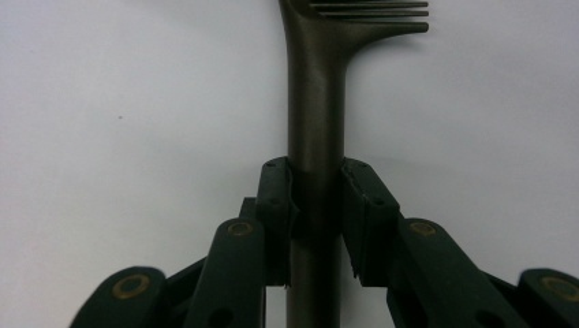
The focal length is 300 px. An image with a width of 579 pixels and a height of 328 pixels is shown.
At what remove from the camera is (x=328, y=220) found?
83 mm

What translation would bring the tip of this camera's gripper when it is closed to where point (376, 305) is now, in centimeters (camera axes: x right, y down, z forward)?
(2.5, 4.8, 0.1)

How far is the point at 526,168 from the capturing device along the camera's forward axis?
103 mm

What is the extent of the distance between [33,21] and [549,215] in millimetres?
201

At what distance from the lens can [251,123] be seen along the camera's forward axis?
4.27 inches

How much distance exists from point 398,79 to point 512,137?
44 mm

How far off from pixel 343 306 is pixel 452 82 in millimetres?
91

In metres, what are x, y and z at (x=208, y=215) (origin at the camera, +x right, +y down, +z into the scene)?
(-0.031, 0.020, 0.114)

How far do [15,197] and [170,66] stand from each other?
0.276 feet

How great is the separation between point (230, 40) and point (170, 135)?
42 millimetres

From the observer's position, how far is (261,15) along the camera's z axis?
4.08 inches

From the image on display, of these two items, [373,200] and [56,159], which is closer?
[373,200]

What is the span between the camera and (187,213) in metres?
0.115

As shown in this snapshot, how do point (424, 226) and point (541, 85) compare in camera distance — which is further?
point (541, 85)

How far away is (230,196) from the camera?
4.43 inches

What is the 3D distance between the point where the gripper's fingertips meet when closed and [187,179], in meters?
0.047

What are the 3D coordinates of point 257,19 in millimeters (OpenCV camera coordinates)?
(-11, -50, 104)

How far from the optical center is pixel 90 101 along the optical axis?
0.112 m

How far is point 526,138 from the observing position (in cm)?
10.2

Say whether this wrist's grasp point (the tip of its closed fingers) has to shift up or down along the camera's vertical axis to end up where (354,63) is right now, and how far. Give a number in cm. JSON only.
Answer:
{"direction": "up", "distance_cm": 4.1}

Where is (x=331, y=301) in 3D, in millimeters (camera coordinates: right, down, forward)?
(12, 40, 86)

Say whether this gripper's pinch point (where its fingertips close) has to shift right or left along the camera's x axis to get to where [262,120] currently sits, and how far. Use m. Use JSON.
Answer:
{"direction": "left", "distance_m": 0.018}

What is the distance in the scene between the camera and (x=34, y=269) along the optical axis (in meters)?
0.123

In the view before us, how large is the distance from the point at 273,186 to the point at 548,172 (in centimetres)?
9.9

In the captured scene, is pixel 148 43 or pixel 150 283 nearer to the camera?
pixel 150 283
